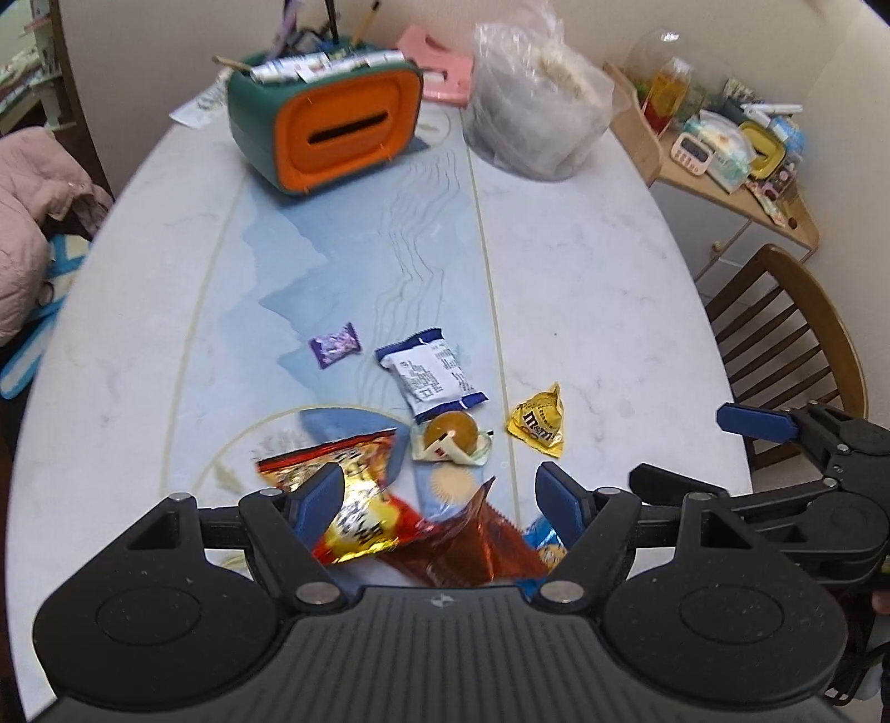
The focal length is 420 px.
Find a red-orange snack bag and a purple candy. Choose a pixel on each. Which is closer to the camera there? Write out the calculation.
Red-orange snack bag: at (372, 520), depth ~ 24.6 cm
Purple candy: at (329, 347), depth ~ 35.1 cm
Comparison: 24.6 < 35.1
Closer: red-orange snack bag
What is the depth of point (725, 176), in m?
0.622
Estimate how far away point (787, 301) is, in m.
0.681
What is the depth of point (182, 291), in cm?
35.5
